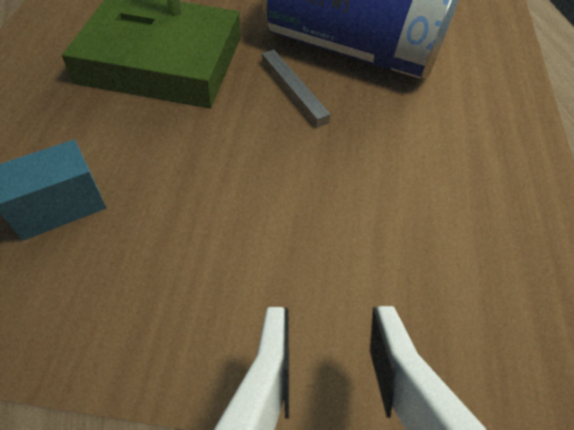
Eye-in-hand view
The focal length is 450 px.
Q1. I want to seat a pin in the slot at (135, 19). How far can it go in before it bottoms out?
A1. 0.5 centimeters

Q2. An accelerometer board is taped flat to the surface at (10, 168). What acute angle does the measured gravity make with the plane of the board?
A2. 90°

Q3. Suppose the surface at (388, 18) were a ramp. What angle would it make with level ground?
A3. 62°

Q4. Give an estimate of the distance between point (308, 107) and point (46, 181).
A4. 15.8 centimeters

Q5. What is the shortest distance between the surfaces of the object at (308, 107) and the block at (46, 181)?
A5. 13.6 centimeters

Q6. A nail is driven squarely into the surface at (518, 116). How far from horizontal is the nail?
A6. 90°

